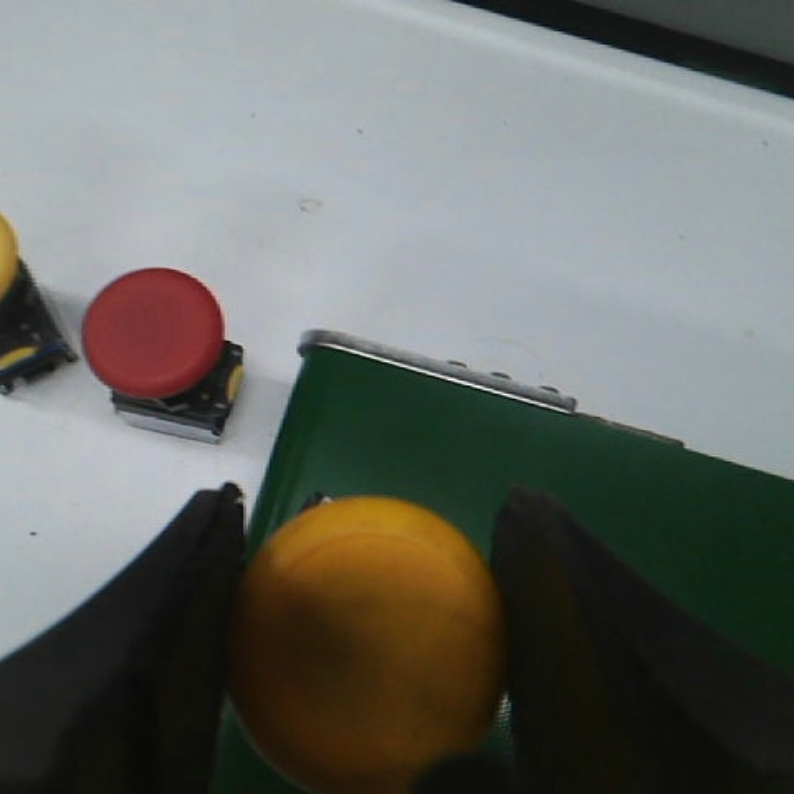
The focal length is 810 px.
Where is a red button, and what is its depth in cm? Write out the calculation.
Position in the image: (154, 330)
Edge pixels: (83, 333), (222, 333)
Size in the image = 222 - 83 = 139 px
Real size ~ 3.7 cm
Distance = focal length * real size / size in the image = 810 * 3.7 / 139 = 21.6 cm
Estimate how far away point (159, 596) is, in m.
0.09
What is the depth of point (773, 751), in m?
0.06
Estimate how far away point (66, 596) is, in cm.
26.9
